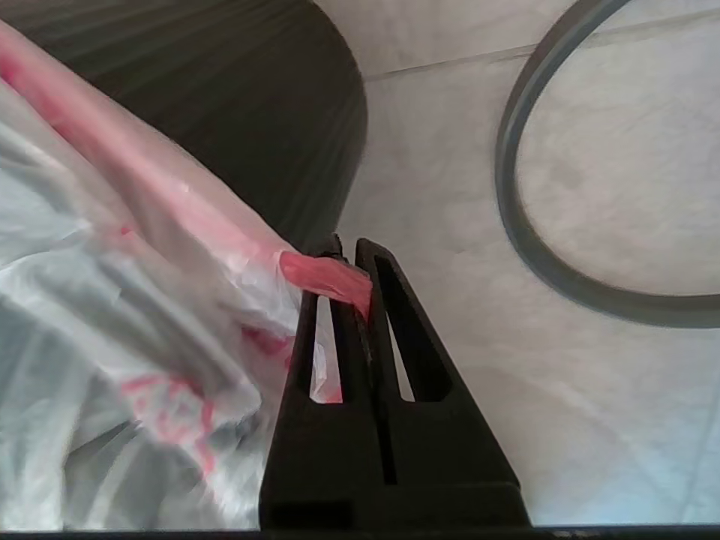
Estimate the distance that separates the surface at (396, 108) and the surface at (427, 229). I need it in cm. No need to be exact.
10 cm
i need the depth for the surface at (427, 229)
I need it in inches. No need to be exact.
15 in
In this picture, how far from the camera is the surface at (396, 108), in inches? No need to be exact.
13 in
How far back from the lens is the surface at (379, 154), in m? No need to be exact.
0.35 m
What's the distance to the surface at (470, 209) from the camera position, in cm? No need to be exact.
36 cm
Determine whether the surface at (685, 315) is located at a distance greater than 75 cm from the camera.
no
